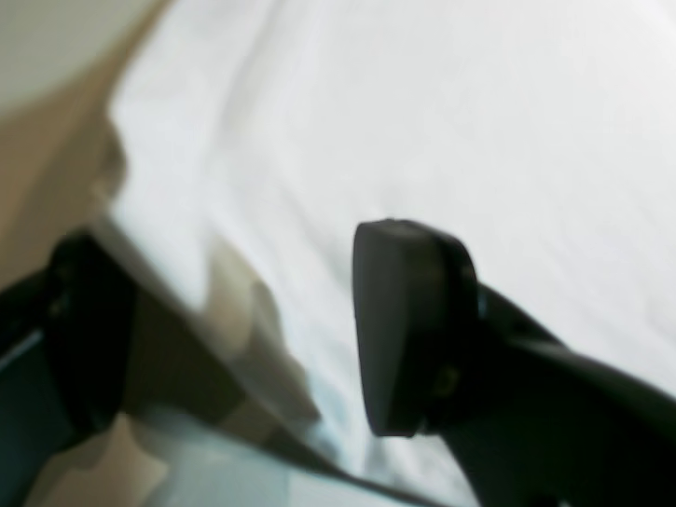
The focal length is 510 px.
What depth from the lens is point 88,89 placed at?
12.2 cm

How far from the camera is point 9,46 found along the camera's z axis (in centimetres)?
11.4

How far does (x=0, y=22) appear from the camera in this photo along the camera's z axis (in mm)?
115

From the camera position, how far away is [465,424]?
8.6 centimetres

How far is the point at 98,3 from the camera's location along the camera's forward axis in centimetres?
13.3

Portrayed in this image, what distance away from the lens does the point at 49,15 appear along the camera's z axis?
0.12 m

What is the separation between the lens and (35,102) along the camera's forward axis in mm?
113

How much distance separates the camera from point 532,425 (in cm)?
7.3

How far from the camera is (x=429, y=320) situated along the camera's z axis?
82 millimetres
